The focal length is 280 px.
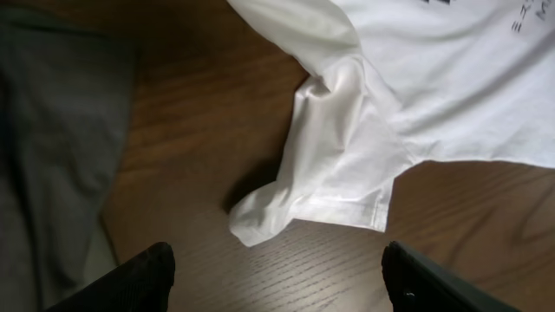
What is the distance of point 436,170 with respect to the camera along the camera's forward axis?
28.6 cm

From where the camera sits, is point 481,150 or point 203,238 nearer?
point 203,238

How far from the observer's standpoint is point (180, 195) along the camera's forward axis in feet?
0.784

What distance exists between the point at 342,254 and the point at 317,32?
0.202 metres

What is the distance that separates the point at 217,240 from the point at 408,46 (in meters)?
0.255

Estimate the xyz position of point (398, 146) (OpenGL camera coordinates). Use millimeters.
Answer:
(113, 9, -268)

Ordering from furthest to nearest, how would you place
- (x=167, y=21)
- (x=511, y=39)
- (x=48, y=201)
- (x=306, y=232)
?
(x=511, y=39)
(x=306, y=232)
(x=167, y=21)
(x=48, y=201)

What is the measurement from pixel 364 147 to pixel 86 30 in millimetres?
251

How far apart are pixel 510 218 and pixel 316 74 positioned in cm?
27.3

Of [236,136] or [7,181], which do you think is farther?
[236,136]

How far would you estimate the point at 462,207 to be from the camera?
0.965ft

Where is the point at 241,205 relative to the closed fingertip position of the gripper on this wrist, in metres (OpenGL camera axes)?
(-0.030, -0.006, -0.131)

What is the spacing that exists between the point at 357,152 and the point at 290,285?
5.50 inches

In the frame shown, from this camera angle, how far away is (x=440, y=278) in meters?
0.066

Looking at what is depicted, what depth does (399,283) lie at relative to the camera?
0.277 ft

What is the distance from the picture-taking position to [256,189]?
25.1 cm

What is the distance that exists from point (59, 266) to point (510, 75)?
43.0 centimetres

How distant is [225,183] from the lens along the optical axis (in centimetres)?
24.6

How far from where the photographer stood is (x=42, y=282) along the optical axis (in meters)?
0.169

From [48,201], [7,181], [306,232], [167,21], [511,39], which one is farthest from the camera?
[511,39]

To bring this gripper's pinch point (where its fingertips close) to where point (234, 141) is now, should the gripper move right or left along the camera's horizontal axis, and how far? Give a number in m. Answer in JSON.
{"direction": "left", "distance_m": 0.038}

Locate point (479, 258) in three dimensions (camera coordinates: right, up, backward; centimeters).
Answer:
(21.7, -11.1, -30.2)

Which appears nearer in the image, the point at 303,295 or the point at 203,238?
the point at 203,238

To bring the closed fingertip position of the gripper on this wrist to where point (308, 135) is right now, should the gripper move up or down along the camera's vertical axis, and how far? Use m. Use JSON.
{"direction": "up", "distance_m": 0.051}

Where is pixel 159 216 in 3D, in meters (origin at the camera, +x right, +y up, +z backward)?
(-0.102, -0.050, -0.236)

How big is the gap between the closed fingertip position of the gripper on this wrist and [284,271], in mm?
181

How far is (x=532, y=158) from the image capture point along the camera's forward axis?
1.003 ft
